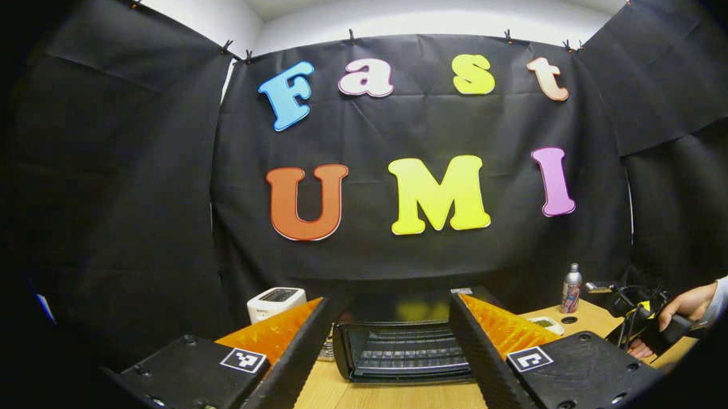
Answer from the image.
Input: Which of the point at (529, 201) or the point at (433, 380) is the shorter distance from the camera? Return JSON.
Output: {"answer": "point at (433, 380)"}
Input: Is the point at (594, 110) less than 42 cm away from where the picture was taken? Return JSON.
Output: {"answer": false}
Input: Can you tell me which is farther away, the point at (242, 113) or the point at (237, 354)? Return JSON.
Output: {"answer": "point at (242, 113)"}
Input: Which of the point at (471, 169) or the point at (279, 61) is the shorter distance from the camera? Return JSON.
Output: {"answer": "point at (471, 169)"}
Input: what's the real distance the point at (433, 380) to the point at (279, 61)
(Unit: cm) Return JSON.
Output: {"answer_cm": 136.7}
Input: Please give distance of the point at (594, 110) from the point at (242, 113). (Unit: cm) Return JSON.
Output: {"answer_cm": 152.4}
